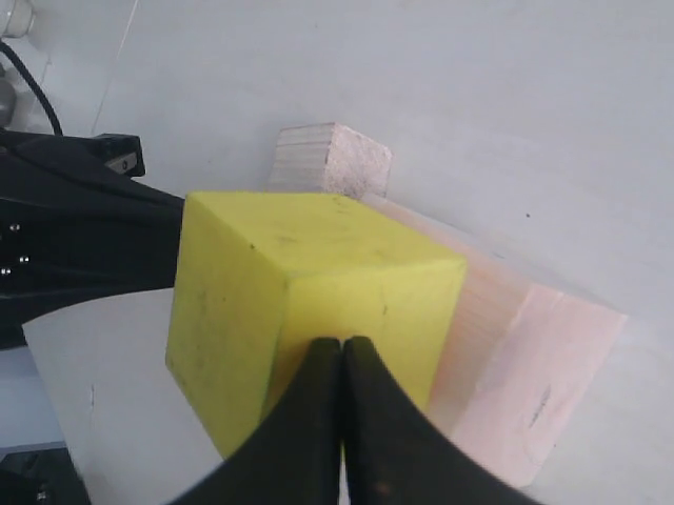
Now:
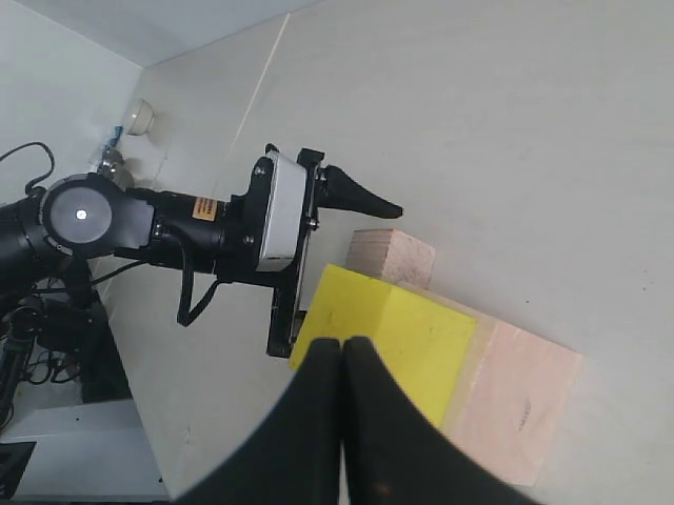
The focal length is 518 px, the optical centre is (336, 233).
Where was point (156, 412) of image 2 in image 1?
[55, 368]
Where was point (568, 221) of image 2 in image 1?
[587, 97]
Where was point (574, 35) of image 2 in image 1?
out of view
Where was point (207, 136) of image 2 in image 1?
[95, 30]
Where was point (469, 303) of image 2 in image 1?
[441, 222]
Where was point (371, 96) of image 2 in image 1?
out of view
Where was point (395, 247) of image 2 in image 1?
[338, 149]
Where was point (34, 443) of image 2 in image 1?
out of view
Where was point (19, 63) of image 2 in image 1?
out of view
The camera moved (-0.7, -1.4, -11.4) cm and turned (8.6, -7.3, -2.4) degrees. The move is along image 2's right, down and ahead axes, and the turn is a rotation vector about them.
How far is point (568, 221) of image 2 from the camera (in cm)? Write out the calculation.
Match in image 1: (587, 97)
Lens distortion: small
With the camera's turn undone = (587, 97) rotated by (-8.6, 7.3, 2.4) degrees = (670, 183)
Disparity in x = 670 - 568 = 102 px
Pixels from centre = 670 - 336 = 334 px
Depth = (focal length * move right - pixels from centre * move ahead) / disparity = (518 * (-0.7) - 334 * (-11.4)) / 102 = (-362.6 - (-3807.6)) / 102 = 3445 / 102 = 33.8 cm
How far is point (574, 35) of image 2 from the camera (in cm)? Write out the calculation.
Match in image 1: out of view, so can't triangulate
Depth ≈ 38.8 cm
